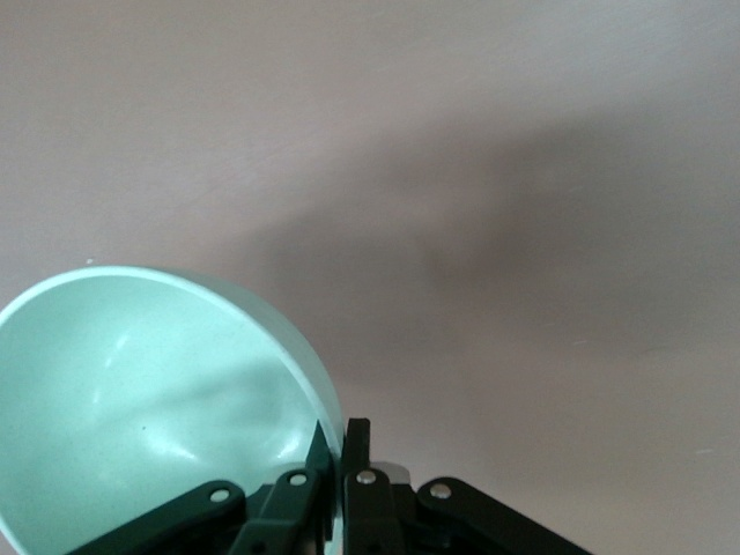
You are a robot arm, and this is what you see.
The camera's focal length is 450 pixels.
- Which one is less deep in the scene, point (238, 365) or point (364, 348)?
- point (238, 365)
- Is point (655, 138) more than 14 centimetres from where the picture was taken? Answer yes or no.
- yes
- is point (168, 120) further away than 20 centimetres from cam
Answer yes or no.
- yes
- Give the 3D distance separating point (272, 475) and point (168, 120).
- about 26.6 centimetres
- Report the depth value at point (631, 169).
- about 22.6 centimetres
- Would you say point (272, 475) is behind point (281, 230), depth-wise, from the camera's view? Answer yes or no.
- no
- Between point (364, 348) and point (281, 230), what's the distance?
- about 10.6 centimetres
